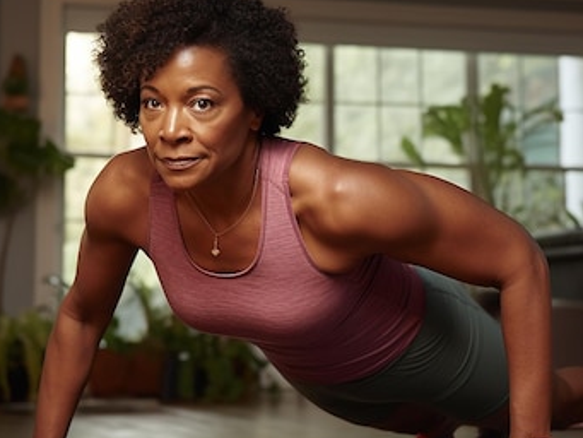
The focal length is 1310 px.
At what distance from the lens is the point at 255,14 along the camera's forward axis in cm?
205

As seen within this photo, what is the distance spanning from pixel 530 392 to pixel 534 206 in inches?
271

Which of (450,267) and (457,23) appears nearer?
(450,267)

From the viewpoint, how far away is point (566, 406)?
264 centimetres

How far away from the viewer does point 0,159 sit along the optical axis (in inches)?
312

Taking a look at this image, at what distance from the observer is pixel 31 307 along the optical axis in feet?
26.3

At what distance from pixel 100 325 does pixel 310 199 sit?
19.3 inches

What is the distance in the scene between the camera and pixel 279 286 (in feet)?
6.82

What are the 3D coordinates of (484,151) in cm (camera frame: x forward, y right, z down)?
(862, 128, -45)

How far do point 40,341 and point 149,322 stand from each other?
0.81 meters

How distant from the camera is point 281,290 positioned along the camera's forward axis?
208 cm

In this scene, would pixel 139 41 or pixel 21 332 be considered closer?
pixel 139 41

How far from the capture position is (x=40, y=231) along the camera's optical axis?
8.03 m

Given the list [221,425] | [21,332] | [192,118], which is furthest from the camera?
[21,332]

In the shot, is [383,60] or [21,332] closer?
[21,332]

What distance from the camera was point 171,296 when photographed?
2.17 metres

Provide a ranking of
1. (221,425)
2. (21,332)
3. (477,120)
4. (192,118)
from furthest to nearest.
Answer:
1. (477,120)
2. (21,332)
3. (221,425)
4. (192,118)

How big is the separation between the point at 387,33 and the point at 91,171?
216 centimetres

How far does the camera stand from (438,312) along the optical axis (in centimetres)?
240

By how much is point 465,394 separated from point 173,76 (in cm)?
92

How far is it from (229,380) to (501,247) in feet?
16.5

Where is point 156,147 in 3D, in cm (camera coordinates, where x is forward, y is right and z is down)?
(194, -20, -10)

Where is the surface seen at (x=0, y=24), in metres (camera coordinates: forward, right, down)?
(8.07, -1.77, -1.18)
